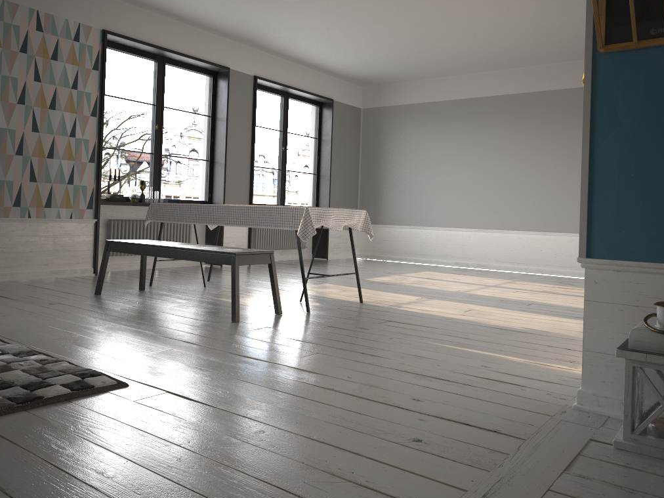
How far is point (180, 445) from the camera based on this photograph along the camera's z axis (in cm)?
184

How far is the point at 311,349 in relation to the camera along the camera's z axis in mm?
3189

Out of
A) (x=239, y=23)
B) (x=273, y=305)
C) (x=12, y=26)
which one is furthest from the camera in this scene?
(x=239, y=23)

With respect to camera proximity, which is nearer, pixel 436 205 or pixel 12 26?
pixel 12 26

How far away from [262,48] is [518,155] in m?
4.00

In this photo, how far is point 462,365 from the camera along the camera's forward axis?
2941mm

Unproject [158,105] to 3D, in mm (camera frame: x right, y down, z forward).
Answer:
(-2103, -1731, 6925)

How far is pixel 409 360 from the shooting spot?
3.03 metres

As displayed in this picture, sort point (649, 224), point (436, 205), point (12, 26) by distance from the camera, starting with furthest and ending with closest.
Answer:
point (436, 205) > point (12, 26) > point (649, 224)

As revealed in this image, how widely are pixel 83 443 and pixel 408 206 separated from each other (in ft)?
26.6

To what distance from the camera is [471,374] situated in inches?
110

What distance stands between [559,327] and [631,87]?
2.29 m

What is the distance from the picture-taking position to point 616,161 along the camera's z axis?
2.23 meters

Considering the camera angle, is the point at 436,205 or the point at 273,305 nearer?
the point at 273,305

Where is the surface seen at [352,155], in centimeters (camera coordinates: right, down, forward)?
(34, -162, 991)

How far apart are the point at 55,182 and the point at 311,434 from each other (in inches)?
191

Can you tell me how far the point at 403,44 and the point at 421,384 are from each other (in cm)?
586

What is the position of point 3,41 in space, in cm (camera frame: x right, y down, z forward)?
(-306, -193, 528)

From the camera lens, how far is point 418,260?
31.1ft

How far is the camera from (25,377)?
7.84 ft

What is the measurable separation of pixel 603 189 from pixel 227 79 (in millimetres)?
6093

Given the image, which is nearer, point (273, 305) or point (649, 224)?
point (649, 224)

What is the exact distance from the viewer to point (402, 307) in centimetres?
478
